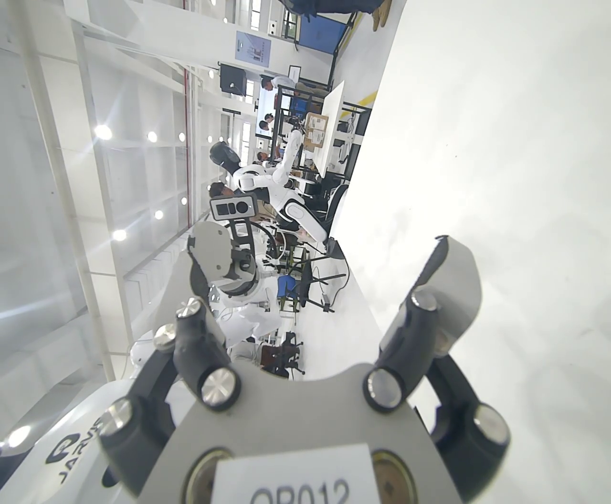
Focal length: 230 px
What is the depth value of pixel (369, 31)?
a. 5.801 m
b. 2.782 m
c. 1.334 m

b.

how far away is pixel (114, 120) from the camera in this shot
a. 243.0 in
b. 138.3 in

b.

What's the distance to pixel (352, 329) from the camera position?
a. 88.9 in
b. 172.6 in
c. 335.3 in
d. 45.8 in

a.

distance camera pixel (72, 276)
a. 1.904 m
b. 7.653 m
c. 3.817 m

c.

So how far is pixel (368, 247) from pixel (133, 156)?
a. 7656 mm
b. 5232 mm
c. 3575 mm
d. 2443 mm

b.

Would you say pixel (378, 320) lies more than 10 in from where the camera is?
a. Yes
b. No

a.

